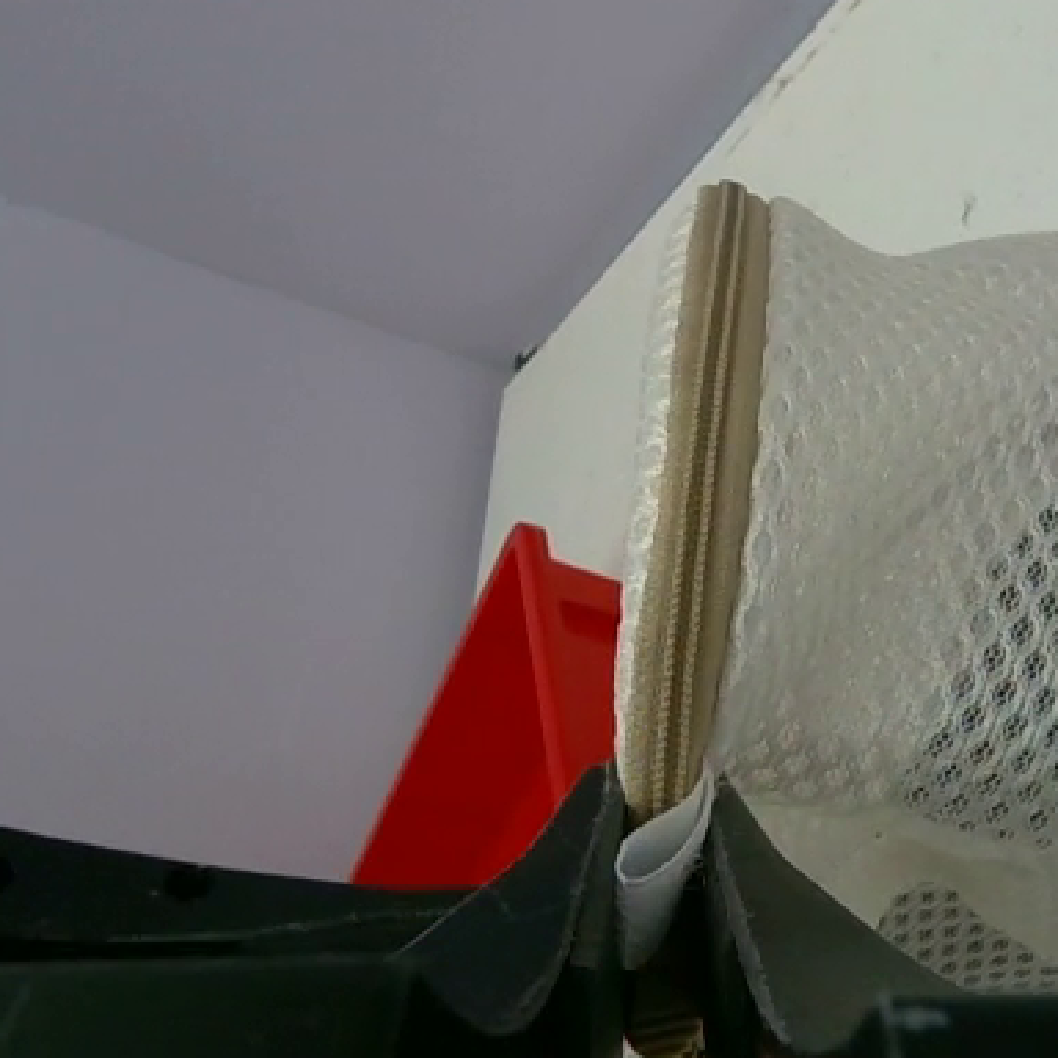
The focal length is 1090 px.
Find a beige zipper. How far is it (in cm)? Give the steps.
Position in the image: (690, 455)
Edges: (658, 497), (748, 509)
Span in the image = sqrt((748 - 658)**2 + (509 - 497)**2) = 91 px
Actual span ~ 1.1 cm
Depth = focal length * actual span / span in the image = 1090 * 1.1 / 91 = 13.2 cm
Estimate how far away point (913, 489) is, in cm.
13.8
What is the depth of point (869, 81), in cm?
48.2
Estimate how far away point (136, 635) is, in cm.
77.5
